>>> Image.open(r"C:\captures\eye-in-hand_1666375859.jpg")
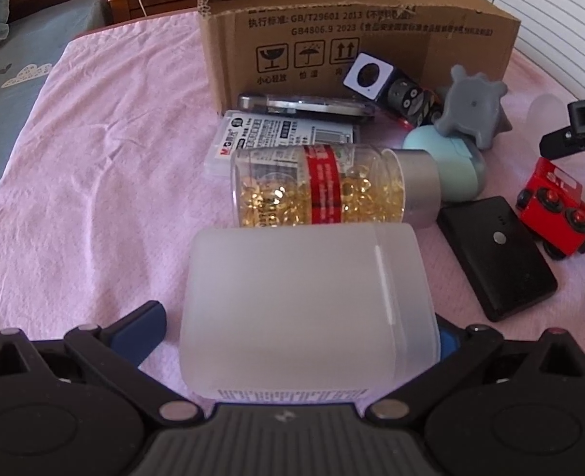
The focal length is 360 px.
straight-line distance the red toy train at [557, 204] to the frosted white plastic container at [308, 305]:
0.152 m
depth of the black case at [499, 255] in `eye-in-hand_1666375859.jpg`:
0.163 m
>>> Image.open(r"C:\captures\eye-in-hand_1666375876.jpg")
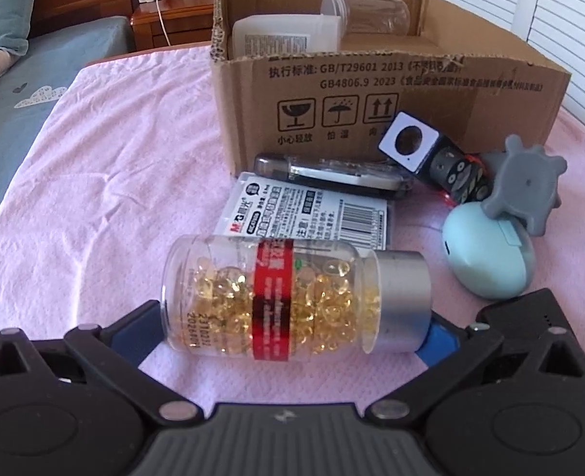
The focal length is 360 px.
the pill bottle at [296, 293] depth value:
0.115 m
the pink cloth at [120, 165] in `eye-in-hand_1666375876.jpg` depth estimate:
0.218 m
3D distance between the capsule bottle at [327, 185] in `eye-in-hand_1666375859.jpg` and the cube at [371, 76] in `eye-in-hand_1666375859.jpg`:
0.114 m
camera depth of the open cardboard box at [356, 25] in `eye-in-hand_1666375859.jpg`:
0.195 m
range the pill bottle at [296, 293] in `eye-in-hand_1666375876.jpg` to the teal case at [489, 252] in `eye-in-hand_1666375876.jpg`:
0.100 m
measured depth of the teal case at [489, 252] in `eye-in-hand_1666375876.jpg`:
0.152 m
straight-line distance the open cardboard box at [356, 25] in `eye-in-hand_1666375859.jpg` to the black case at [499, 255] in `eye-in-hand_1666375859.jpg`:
0.160 m
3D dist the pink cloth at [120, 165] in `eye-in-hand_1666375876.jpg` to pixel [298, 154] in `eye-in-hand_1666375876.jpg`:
0.120 m
